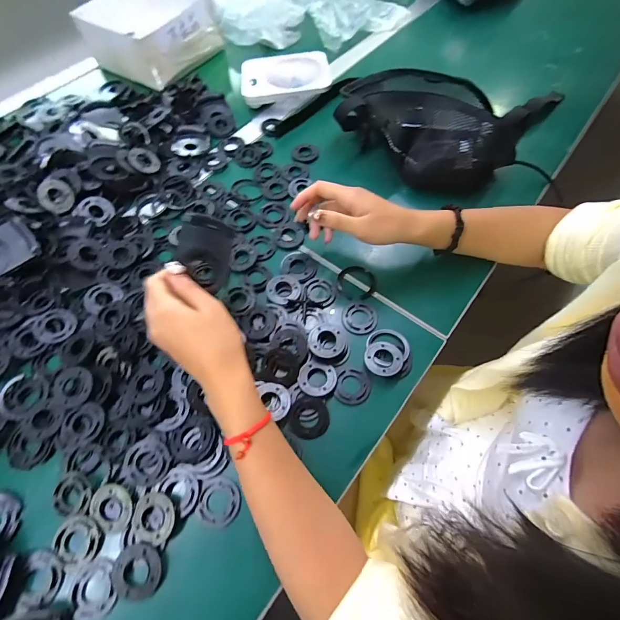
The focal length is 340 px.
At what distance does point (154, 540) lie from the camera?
12.57 inches

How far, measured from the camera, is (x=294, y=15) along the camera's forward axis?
0.718 m

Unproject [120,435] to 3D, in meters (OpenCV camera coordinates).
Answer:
(-0.207, 0.137, 0.370)

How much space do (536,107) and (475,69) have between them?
1.283 feet

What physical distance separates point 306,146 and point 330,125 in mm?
65

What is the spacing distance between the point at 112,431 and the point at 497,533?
14.36 inches

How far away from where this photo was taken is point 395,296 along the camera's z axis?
0.481m

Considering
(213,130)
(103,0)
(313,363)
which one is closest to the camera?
(313,363)

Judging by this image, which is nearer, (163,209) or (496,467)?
(496,467)

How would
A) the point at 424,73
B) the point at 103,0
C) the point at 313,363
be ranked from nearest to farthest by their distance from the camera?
1. the point at 313,363
2. the point at 424,73
3. the point at 103,0

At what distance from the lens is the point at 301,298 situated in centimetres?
44.4

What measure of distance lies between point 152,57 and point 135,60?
0.143 ft

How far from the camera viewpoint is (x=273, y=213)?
0.514 metres

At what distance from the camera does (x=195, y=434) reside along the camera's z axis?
1.186 ft

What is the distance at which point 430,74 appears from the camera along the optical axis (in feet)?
1.650

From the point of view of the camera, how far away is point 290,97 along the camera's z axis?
621 millimetres

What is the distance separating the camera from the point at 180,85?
0.642 m

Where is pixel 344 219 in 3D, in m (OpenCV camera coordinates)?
(0.039, -0.102, 0.380)

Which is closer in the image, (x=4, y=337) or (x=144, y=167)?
(x=4, y=337)

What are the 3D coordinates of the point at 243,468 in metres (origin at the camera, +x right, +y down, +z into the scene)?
(-0.058, 0.139, 0.298)

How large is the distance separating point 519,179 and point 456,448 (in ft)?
1.383

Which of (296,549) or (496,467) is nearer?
(296,549)

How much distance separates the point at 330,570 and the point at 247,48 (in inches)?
37.62
